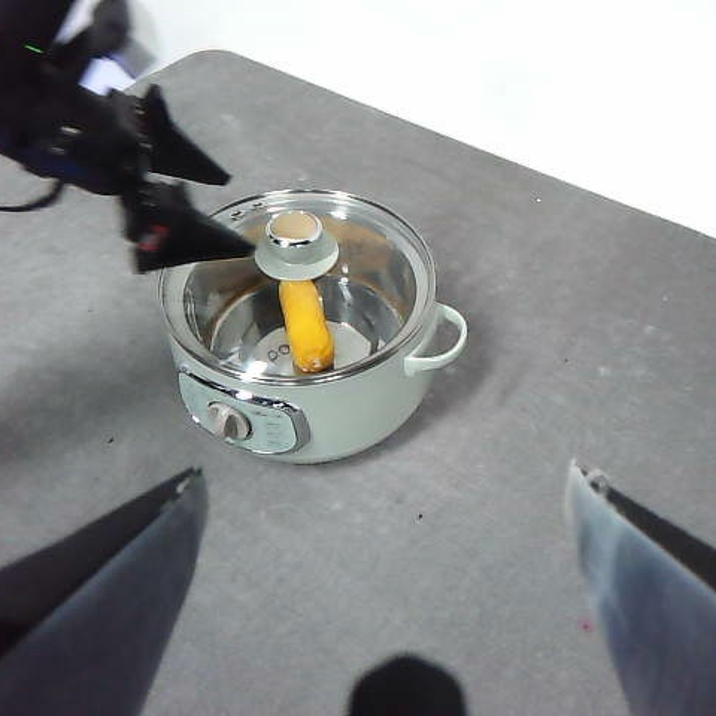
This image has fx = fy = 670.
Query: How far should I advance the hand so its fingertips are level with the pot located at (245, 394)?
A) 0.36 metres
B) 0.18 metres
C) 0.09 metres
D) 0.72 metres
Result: A)
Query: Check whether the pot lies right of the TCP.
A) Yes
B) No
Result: B)
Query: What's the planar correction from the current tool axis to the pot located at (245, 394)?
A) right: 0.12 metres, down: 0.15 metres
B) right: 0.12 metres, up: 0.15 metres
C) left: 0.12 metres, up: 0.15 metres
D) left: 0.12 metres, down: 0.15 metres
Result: D)
